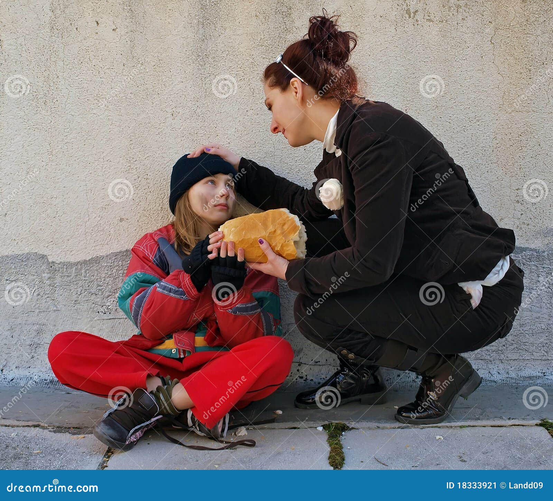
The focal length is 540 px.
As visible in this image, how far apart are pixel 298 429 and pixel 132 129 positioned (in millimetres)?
1626

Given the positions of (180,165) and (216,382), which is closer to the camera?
(216,382)

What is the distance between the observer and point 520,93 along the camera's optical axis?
2639mm

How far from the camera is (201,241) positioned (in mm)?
2209

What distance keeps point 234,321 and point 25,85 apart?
1.61 metres

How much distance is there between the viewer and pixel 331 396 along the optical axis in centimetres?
244

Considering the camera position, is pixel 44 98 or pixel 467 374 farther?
pixel 44 98

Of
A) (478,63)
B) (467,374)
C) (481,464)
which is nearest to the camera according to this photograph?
(481,464)

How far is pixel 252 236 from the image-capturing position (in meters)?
2.11

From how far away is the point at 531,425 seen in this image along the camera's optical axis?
209cm

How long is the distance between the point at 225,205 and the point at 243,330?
58 cm

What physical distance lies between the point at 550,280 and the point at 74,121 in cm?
249

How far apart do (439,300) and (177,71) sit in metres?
1.64

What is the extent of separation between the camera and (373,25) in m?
2.63

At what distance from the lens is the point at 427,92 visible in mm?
2650

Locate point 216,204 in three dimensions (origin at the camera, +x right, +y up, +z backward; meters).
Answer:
(-0.27, 0.21, -2.43)

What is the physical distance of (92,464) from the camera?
1896 millimetres

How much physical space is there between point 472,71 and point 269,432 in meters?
1.93

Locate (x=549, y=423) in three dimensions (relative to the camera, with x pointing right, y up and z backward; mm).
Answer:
(1052, -665, -2090)

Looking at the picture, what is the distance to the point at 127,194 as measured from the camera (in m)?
2.71

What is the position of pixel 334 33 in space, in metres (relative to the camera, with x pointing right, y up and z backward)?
(0.22, 0.83, -2.07)

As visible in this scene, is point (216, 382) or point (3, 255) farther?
point (3, 255)

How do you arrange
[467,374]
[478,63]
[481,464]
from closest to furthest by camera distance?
1. [481,464]
2. [467,374]
3. [478,63]
